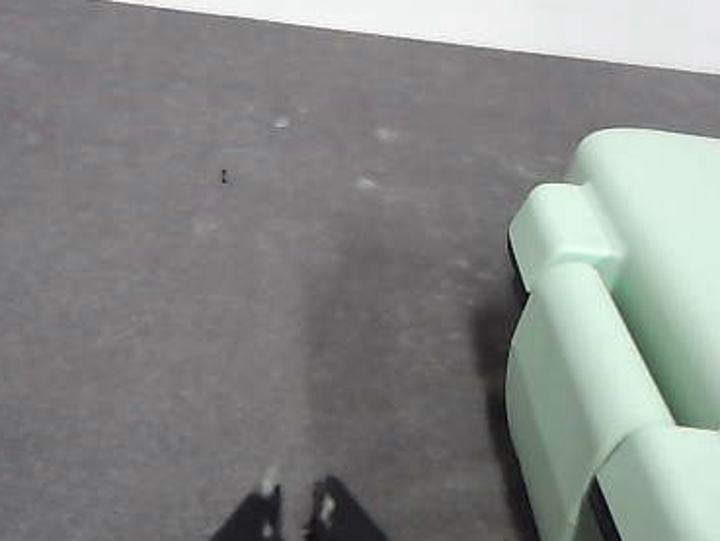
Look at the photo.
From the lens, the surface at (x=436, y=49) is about 69.3 centimeters away.
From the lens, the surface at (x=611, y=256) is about 28.1 centimeters away.
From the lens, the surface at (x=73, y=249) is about 38.0 centimeters away.
